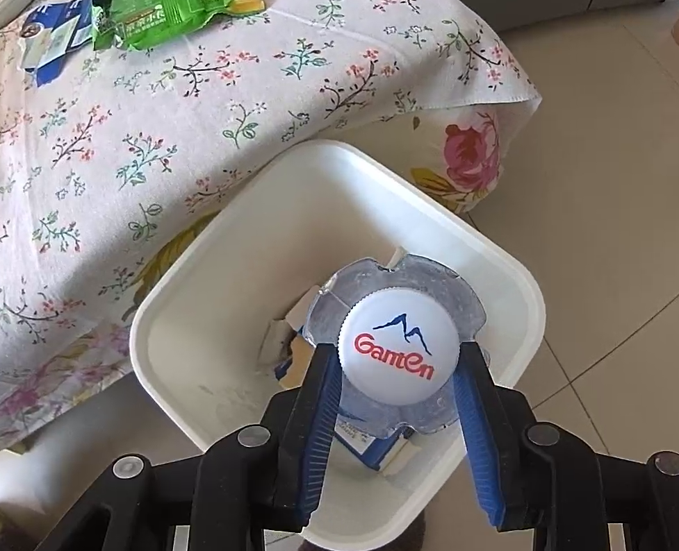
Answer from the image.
1. Now find how far the spot at [586, 197] is from the spot at [430, 77].
[a] 0.851 m
[b] 1.820 m
[c] 0.398 m
[d] 3.893 m
[c]
2. Now find how far the spot at [538, 488] is from the spot at [549, 205].
[a] 0.987 m
[b] 0.570 m
[b]
3. Now find how far the spot at [469, 18] is from the spot at [673, 411].
[a] 0.372 m
[b] 0.574 m
[b]
4. Find out if the spot at [538, 488] is farther than 0.04 m from the camera
[a] Yes
[b] No
[a]
5. is the spot at [549, 205] further away than 1 m from cam
[a] Yes
[b] No
[b]
6. Does the spot at [673, 411] appear closer to the camera than the spot at [498, 79] in this picture?
[a] Yes
[b] No
[b]
7. Quick one: depth of the spot at [430, 77]?
[a] 1.154 m
[b] 0.290 m
[c] 0.579 m
[b]
